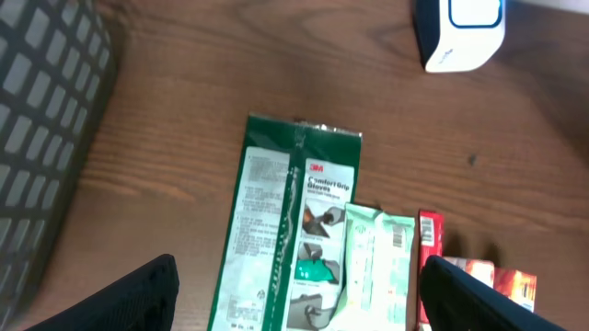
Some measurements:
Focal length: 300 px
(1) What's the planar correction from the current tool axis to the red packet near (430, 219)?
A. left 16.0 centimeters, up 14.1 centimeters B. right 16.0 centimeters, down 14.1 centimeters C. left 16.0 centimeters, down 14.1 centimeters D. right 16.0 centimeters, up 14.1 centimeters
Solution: B
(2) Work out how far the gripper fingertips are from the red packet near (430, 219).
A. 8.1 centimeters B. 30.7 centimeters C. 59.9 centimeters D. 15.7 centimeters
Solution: B
